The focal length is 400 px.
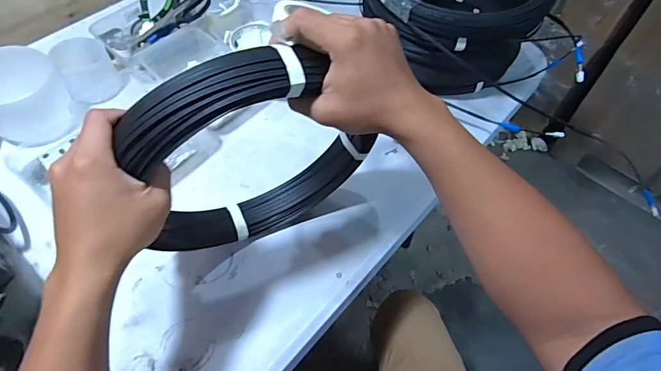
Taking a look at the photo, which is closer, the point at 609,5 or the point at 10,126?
the point at 10,126

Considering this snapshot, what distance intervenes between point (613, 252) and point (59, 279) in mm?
1609

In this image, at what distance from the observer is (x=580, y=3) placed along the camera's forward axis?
1.171 metres

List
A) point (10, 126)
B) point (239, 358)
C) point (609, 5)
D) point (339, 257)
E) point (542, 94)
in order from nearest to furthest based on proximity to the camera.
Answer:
point (239, 358)
point (339, 257)
point (10, 126)
point (609, 5)
point (542, 94)

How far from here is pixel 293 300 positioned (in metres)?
0.507

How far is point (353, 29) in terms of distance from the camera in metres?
0.316

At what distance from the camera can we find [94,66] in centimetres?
67.0

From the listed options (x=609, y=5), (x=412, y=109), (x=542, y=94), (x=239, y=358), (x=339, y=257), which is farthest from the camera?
(x=542, y=94)

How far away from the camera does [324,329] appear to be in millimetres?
498

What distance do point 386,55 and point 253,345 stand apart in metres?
0.360

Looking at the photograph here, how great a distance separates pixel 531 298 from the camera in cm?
33.6

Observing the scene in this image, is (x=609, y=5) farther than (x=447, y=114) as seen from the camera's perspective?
Yes

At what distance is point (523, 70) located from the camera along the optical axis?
749mm

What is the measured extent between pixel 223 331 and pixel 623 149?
1452 millimetres

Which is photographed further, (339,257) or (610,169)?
(610,169)

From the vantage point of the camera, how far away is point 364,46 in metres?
0.315

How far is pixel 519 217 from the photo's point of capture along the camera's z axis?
0.333 m

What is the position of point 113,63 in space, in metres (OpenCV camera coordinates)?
(-0.380, -0.214, 0.704)

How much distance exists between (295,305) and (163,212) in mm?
232

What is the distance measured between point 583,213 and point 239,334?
4.558ft

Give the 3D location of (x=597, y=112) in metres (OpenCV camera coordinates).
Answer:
(0.899, -0.244, 1.355)

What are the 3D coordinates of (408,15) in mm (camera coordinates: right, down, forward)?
(112, -244, 578)

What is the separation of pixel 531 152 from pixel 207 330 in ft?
4.774
